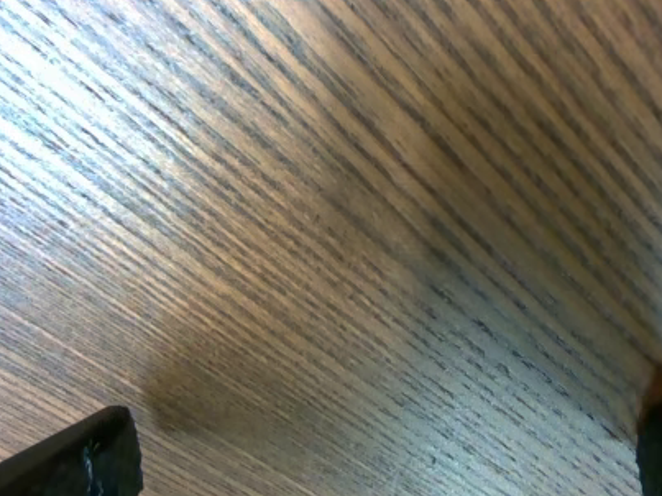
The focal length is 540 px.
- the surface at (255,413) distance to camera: 4.1 inches
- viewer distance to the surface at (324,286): 3.5 inches
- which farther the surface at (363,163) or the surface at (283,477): the surface at (283,477)
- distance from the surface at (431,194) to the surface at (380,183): 0.3 inches
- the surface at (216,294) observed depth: 3.7 inches
